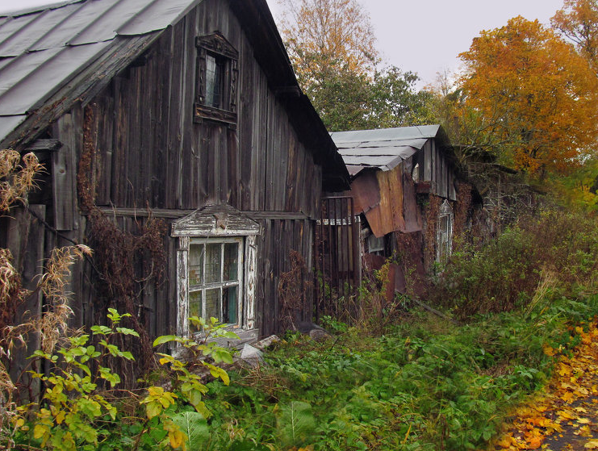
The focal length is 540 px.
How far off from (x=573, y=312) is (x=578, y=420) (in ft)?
11.2

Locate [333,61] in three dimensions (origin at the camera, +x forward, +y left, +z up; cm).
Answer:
(2476, -162, 760)

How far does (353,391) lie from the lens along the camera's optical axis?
18.2 feet

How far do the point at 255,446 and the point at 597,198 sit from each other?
2366 centimetres

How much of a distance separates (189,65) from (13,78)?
6.27 ft

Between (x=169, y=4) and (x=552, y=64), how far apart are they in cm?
2094

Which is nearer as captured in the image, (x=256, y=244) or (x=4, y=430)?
(x=4, y=430)

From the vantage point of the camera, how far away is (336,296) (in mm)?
9654

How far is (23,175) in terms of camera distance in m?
4.01

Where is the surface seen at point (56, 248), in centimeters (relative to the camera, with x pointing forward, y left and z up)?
(486, 213, -20)

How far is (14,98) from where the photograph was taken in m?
4.71

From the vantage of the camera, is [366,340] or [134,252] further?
[366,340]

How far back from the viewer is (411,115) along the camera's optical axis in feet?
86.8

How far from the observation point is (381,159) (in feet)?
34.9

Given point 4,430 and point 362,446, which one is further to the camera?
point 362,446

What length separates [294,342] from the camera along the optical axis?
7.85 meters

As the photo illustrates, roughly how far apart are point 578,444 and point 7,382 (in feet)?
16.0

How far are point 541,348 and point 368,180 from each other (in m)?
4.45

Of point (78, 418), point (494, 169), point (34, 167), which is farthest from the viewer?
point (494, 169)

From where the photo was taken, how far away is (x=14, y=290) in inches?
152

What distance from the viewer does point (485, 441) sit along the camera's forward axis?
16.5ft

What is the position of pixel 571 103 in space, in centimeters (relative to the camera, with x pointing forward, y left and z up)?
(2183, -1135, 507)

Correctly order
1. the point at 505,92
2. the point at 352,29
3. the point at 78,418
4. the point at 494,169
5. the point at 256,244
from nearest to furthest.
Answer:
the point at 78,418
the point at 256,244
the point at 494,169
the point at 505,92
the point at 352,29
